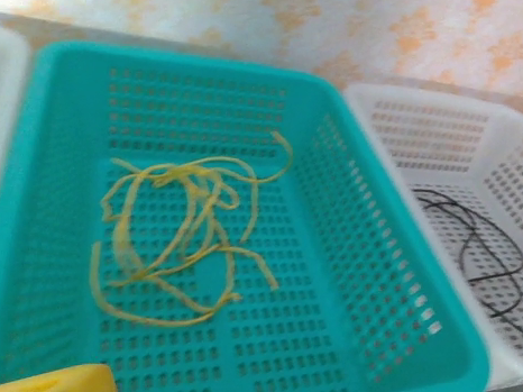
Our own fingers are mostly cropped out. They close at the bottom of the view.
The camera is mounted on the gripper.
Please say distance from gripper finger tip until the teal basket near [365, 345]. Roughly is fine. 26 centimetres
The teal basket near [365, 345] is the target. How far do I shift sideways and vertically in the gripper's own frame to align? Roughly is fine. right 3 centimetres, down 16 centimetres
